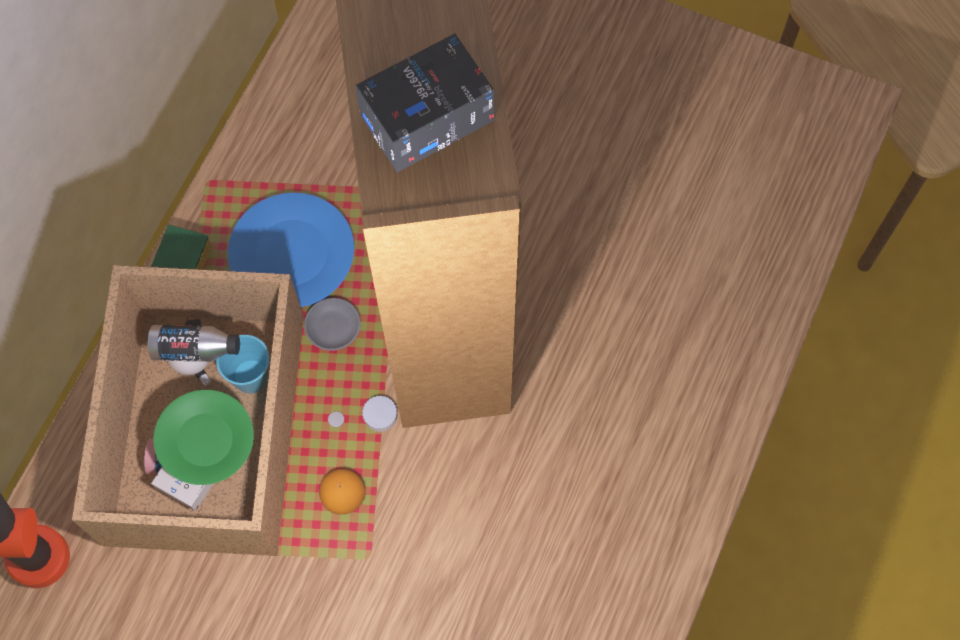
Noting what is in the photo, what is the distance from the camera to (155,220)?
2964 mm

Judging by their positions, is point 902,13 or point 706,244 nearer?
point 706,244

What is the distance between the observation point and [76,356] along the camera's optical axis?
2.860 metres

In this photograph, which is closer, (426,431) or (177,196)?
(426,431)

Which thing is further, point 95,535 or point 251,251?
point 251,251

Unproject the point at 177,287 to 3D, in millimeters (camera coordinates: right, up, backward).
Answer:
(-450, 48, -2144)

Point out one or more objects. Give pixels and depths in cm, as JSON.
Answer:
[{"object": "bottle", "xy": [190, 343], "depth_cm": 210.9}, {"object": "plate", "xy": [203, 437], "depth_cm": 209.6}]

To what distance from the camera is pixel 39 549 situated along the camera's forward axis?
204.2cm

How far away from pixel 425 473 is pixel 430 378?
0.230 meters

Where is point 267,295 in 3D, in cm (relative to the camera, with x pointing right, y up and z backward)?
(-31.7, 3.7, -215.3)

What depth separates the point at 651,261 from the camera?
7.524ft

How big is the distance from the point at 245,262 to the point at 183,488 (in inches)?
15.66

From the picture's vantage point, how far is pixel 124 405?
216.5 cm

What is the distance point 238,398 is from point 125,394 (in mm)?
169

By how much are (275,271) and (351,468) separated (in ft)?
1.137

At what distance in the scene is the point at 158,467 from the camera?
6.984 ft

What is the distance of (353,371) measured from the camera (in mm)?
2230

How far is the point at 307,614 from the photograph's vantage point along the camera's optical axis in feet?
6.882
